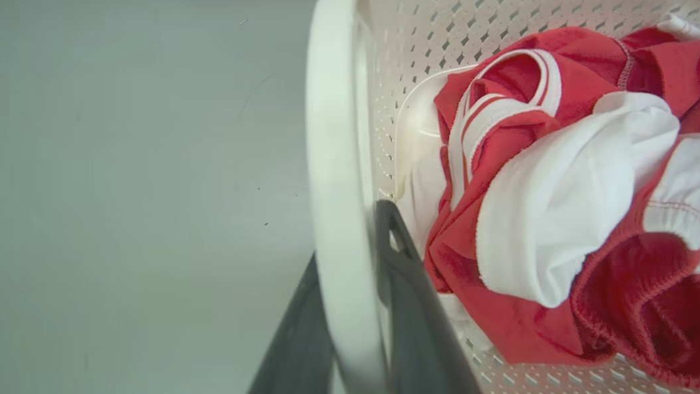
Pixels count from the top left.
The distance between the lens and the spot at pixel x=44, y=388 is 23.9 cm.
The camera is separated from the spot at pixel x=91, y=378 by 23.9 cm.
The depth at the spot at pixel x=304, y=220 is 23.7 cm.
The depth of the spot at pixel x=107, y=27 is 25.9 cm.
The spot at pixel x=81, y=71 appears at a camera distance of 25.7 cm.
